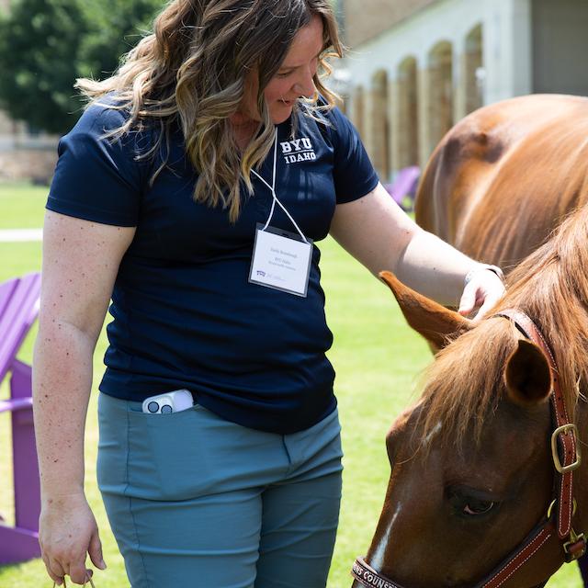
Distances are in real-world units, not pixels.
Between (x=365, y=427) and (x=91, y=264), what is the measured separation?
4159mm

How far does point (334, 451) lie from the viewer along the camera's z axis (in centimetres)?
233

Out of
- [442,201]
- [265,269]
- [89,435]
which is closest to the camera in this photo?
[265,269]

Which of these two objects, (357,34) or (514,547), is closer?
(514,547)

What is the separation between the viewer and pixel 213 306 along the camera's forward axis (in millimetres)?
2080

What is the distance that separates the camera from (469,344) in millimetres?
1853

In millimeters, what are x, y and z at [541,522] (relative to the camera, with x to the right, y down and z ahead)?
(498, 459, 1811)

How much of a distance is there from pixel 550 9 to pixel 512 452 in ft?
65.6

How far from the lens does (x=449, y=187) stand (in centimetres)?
488

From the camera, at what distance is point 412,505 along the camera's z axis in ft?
5.95

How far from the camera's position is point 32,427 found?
4.18 m

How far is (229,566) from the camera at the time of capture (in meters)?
2.04

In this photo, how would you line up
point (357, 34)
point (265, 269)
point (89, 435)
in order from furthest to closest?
1. point (357, 34)
2. point (89, 435)
3. point (265, 269)

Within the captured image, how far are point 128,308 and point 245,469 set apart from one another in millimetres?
468

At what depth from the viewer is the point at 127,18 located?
46938 millimetres

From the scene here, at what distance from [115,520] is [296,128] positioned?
1.06 meters

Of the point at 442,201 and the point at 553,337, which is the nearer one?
the point at 553,337

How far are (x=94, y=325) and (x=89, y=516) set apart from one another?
422 mm

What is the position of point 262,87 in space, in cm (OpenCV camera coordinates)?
(-7, -47, 207)

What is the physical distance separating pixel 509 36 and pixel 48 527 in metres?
19.5

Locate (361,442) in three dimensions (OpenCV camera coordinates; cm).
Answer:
(42, 93, 562)

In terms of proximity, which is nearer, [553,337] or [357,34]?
[553,337]

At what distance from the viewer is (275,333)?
211 cm
